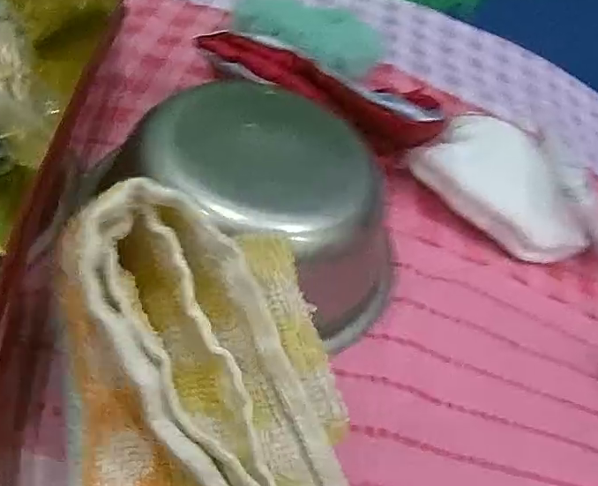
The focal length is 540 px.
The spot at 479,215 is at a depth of 25.8 centimetres.
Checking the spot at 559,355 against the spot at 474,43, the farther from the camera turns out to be the spot at 474,43.
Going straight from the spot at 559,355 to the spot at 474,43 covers 31.6 centimetres.
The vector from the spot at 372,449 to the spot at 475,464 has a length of 4.5 centimetres.
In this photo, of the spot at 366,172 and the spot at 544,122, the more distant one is the spot at 544,122.
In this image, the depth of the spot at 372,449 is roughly 17.8 centimetres.
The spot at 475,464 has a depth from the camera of 18.8 centimetres.
